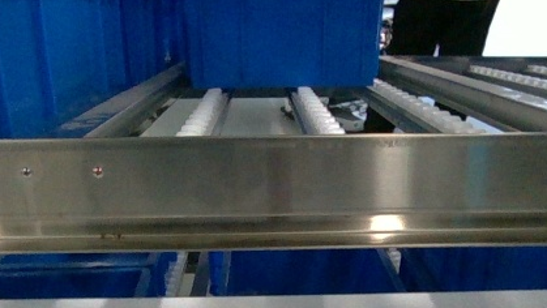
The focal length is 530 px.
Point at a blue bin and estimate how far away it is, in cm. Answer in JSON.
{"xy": [242, 46], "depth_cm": 86.9}
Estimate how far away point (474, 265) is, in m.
0.824
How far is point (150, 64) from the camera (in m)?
0.890
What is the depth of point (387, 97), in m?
0.837
